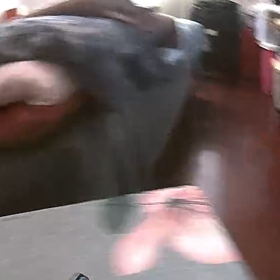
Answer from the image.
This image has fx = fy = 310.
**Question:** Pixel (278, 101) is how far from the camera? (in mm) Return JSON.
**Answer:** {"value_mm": 2017}

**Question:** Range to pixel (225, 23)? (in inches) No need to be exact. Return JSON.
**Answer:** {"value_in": 99}

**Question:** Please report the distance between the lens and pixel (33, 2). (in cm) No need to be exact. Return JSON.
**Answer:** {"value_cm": 311}

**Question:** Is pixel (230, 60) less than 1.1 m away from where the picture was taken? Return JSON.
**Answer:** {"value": false}

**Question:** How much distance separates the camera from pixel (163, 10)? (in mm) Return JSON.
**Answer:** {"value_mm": 2882}

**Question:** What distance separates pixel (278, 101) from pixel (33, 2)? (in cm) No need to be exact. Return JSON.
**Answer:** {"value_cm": 281}

